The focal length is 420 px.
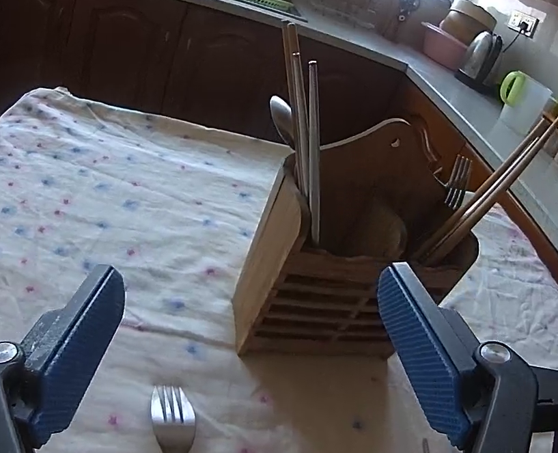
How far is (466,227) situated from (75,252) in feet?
1.007

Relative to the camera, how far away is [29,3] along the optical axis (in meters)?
0.997

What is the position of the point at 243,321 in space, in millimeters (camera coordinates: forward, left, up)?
(311, 26, -72)

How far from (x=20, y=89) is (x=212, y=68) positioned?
2.205 ft

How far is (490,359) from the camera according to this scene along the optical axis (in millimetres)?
77

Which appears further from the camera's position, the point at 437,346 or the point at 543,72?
the point at 543,72

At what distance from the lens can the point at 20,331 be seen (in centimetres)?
24.9

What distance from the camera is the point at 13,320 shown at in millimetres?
252

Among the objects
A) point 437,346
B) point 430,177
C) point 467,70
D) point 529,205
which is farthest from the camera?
point 467,70

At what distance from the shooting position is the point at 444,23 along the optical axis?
149.1cm

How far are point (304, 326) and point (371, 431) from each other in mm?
103

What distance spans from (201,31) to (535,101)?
1.021 meters

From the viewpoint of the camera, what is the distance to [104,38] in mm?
1111

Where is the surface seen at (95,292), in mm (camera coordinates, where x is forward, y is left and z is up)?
(95, 43, -17)

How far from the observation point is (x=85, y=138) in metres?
0.440

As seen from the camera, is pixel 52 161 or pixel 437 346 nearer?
pixel 437 346

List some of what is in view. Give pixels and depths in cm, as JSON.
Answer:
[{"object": "loose fork", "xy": [174, 448], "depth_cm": 22.8}, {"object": "wooden utensil holder", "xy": [309, 298], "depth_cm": 27.8}, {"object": "flowered cloth", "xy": [63, 202], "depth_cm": 35.8}]

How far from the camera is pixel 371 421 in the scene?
30.3 centimetres
